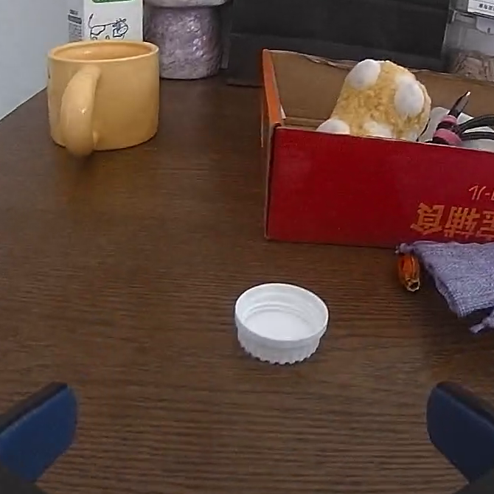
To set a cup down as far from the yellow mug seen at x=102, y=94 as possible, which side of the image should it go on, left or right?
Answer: right
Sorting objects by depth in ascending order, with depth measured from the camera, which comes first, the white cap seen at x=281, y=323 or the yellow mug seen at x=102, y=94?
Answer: the white cap
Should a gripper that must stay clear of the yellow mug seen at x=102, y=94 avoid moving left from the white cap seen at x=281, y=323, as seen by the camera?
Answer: yes
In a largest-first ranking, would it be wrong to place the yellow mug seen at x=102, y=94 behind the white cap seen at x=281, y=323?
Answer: yes
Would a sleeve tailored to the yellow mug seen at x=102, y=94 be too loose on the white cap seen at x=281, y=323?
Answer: yes
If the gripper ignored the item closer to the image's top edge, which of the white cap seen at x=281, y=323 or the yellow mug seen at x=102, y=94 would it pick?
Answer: the white cap
